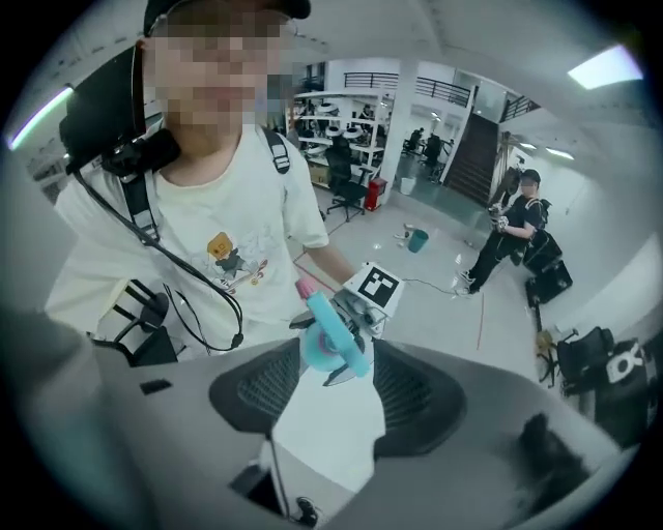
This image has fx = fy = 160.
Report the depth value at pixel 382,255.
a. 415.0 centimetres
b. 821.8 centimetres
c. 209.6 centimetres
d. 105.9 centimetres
c
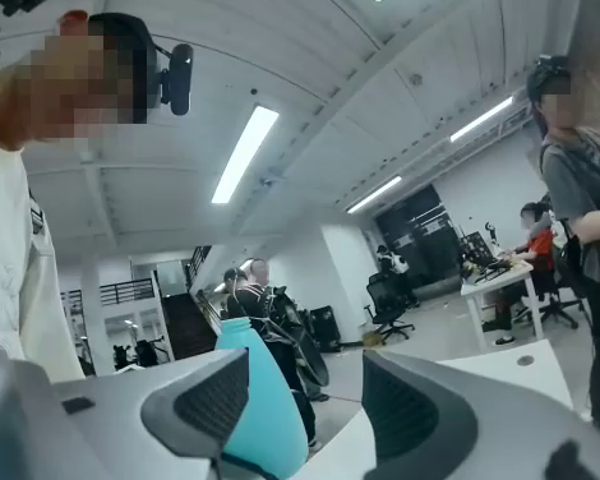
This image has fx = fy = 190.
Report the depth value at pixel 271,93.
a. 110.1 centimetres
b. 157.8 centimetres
b
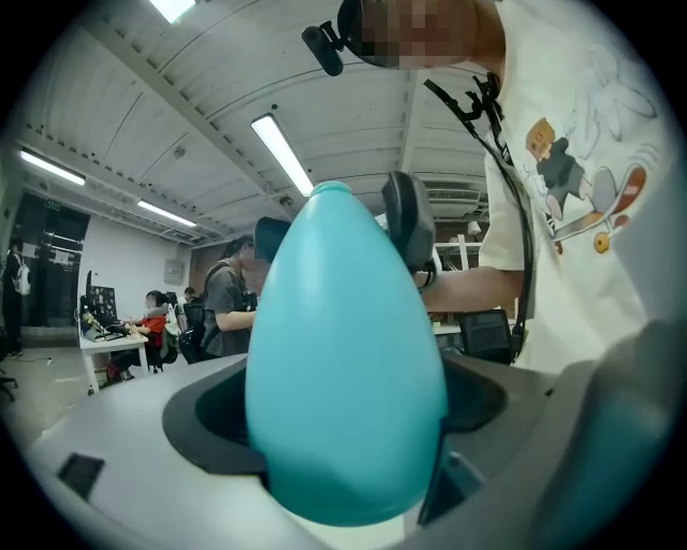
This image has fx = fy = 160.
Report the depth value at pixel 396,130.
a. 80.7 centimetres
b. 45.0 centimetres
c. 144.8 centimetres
c
